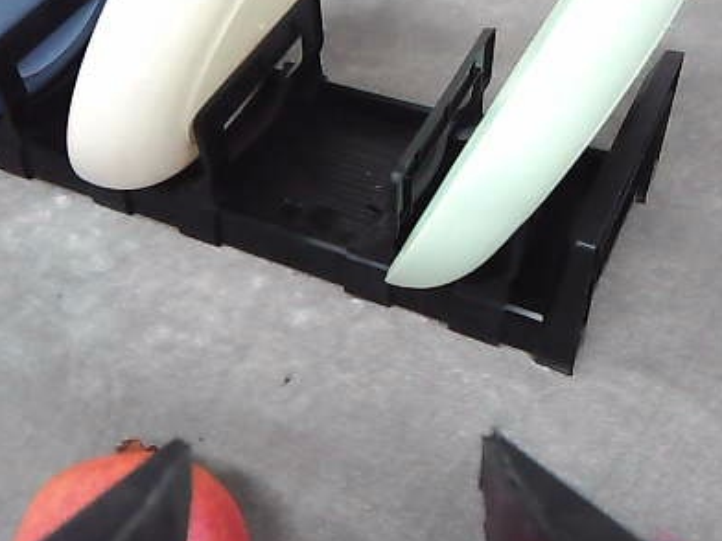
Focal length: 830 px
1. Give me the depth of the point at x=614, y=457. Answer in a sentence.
The depth is 32.1 centimetres.
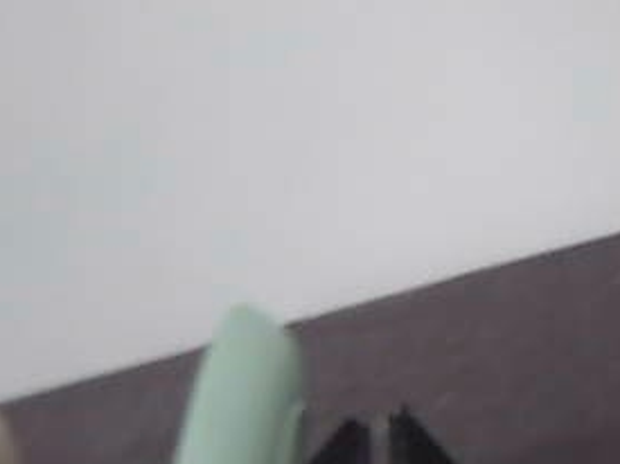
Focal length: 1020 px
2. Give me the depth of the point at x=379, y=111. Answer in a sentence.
The depth is 76.0 centimetres.
